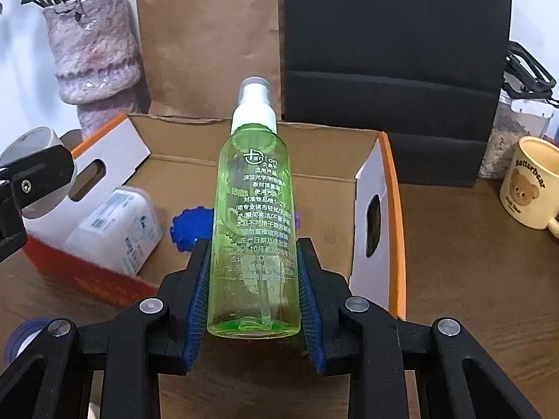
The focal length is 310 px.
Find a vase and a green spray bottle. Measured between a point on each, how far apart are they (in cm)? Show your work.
Vase: pixel (93, 45), depth ≈ 34.0 cm
Green spray bottle: pixel (254, 269), depth ≈ 9.2 cm
Offset in the image plane ≈ 27.5 cm
Depth offset = 34.0 - 9.2 = 24.8 cm
Distance = √(offset in the image plane² + depth offset²) = √(27.5² + 24.8²) = 37.0 cm
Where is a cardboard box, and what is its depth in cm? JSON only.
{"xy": [344, 178], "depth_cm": 35.1}
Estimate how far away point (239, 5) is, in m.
0.33
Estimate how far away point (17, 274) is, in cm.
24.3
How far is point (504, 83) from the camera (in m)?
0.26
